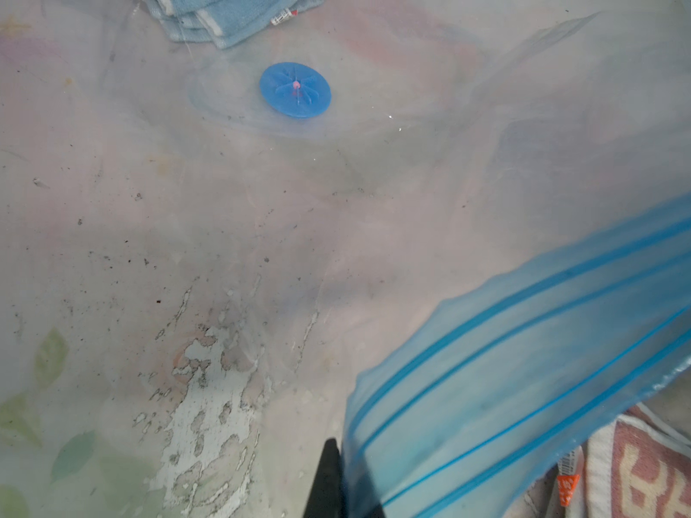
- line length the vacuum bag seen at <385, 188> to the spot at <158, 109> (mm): 169
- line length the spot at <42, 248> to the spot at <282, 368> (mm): 159
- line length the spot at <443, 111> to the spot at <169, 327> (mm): 263
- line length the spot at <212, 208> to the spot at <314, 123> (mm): 99
